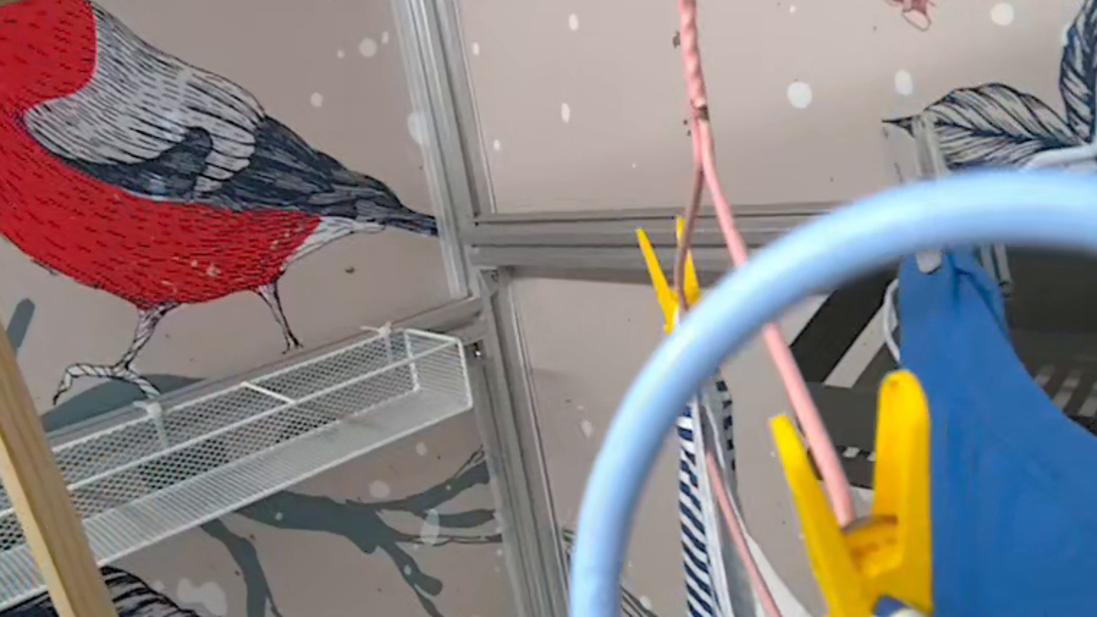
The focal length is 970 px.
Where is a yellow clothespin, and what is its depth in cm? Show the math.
Position in the image: (869, 561)
Edge pixels: (807, 550), (929, 516)
Span in pixels = √((929 − 807)² + (550 − 516)²) = 127 px
Real span ≈ 2.1 cm
Depth = focal length × real span ÷ span in pixels = 970 × 2.1 ÷ 127 = 16.0 cm
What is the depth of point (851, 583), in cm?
16.8
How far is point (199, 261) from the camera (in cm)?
70.8
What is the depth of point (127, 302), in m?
0.679
